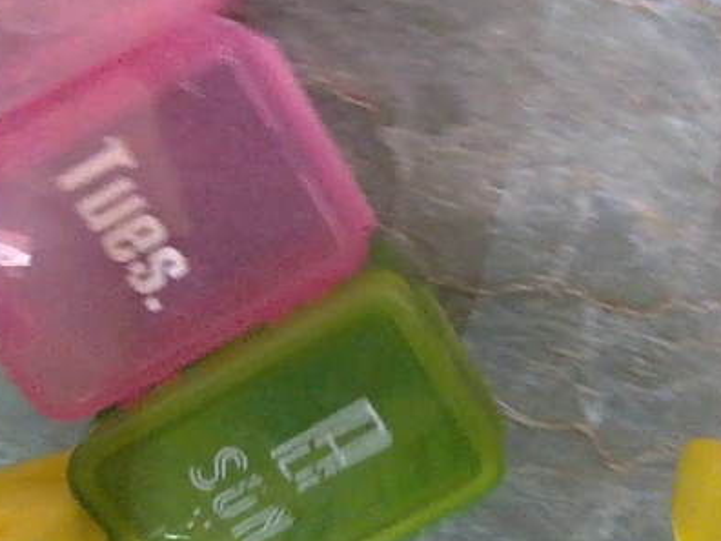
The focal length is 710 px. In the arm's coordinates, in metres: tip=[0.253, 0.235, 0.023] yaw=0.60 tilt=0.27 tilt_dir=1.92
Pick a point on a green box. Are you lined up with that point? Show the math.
Green box: pixel (343, 428)
Spot straight below the gripper: (419, 473)
Error right in the image ≈ -0.010 m
Error up in the image ≈ 0.016 m
Image right, in the arm's axes = (cos(yaw), sin(yaw)) = (cos(0.60), sin(0.60)) = (0.825, 0.565)
Image up, in the arm's axes = (-sin(yaw), cos(yaw)) = (-0.565, 0.825)
Move = error right × image right + error up × image up = -0.010 × (0.825, 0.565) + 0.016 × (-0.565, 0.825) = (-0.017, 0.008) m
New position = tip + move = (0.253, 0.235) + (-0.017, 0.008) = (0.236, 0.243) m
Length of the move = √((-0.017)² + 0.008²) = 0.019 m
Lined up (within 0.02 m)? 0.019 < 0.02, so yes
